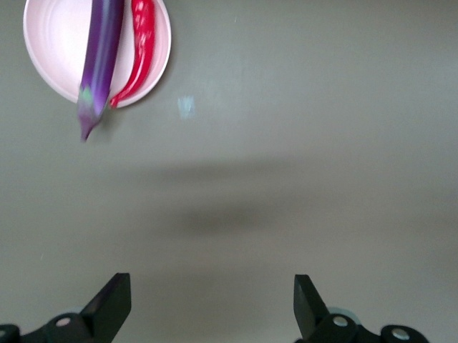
To face the pink plate at (x=56, y=24) head-on, the hand should translate 0.243 m left and 0.258 m up.
The gripper's remaining advance to be level with the pink plate at (x=56, y=24) is 0.256 m.
